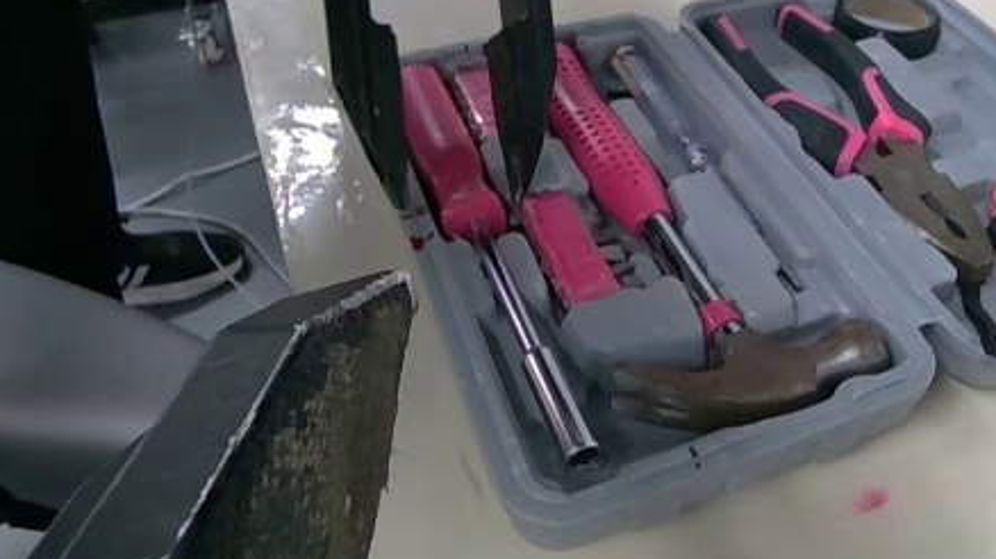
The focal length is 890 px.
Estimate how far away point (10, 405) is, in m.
0.34
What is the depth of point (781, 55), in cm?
35.9
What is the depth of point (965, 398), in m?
0.26
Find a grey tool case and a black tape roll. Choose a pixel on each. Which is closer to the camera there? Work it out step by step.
Grey tool case: at (803, 246), depth: about 26.9 cm
Black tape roll: at (869, 12), depth: about 36.6 cm
Compare the depths: 26.9 < 36.6
Answer: grey tool case
